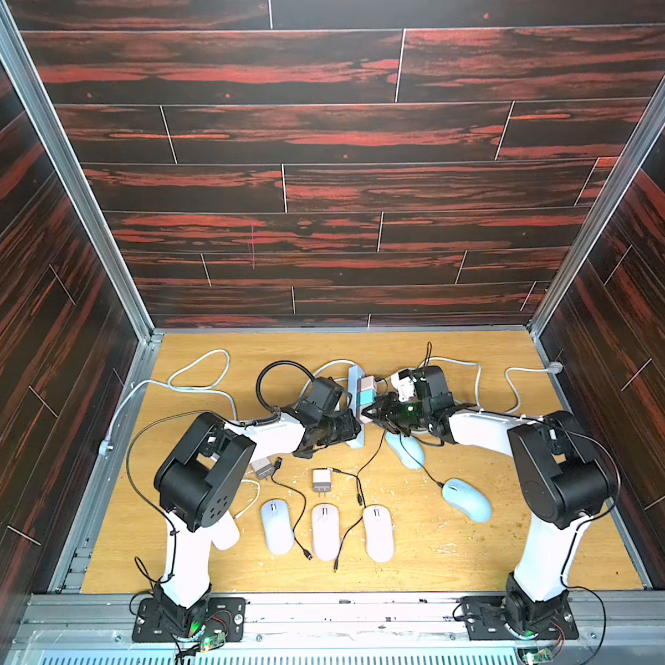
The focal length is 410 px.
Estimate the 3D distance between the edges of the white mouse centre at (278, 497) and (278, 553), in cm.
11.1
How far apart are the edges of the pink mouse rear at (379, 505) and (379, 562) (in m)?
0.110
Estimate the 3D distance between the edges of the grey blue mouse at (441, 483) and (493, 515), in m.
0.122
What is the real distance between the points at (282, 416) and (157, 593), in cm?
34.3
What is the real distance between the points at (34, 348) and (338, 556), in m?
0.731
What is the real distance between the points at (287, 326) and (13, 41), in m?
0.829
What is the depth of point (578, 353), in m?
1.058
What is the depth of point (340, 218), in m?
0.962
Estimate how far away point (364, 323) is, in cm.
124.2
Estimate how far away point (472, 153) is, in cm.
85.3
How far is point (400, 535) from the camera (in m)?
0.856
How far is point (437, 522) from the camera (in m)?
0.868
